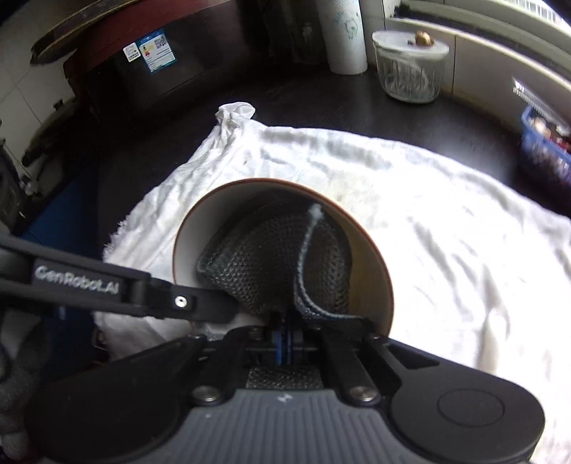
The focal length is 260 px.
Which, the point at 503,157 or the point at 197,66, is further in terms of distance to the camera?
the point at 197,66

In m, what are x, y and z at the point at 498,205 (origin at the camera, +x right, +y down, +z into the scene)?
(0.183, -0.040, 0.171)

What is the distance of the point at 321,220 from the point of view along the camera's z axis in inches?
4.13

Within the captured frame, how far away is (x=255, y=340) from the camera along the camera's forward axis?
0.09 metres

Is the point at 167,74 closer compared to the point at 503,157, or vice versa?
the point at 503,157

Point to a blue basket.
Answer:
[546, 150]

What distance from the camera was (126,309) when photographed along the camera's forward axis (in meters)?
0.10

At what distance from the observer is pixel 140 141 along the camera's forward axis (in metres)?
0.39

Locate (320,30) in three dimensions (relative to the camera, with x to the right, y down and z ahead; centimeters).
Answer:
(6.2, -39.0, 34.5)

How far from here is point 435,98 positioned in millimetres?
278

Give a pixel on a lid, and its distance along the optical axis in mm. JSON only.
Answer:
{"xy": [392, 43], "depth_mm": 232}

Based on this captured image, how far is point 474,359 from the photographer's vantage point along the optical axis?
0.12 m

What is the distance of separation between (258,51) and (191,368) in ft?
1.72

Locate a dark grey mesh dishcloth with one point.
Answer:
(274, 260)

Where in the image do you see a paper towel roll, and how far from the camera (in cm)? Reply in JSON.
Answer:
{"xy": [344, 36], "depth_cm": 30.4}

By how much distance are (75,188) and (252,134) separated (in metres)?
0.41

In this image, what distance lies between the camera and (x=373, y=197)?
20.8 cm

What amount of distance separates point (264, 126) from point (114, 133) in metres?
0.30

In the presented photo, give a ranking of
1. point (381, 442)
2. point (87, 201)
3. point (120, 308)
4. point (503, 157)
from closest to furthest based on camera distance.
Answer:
point (381, 442), point (120, 308), point (503, 157), point (87, 201)

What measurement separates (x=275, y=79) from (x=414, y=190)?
346mm

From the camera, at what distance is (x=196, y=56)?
1.061ft

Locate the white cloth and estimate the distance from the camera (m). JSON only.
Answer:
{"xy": [445, 243], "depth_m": 0.167}

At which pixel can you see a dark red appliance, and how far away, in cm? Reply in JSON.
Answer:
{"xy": [142, 57], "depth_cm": 27.2}
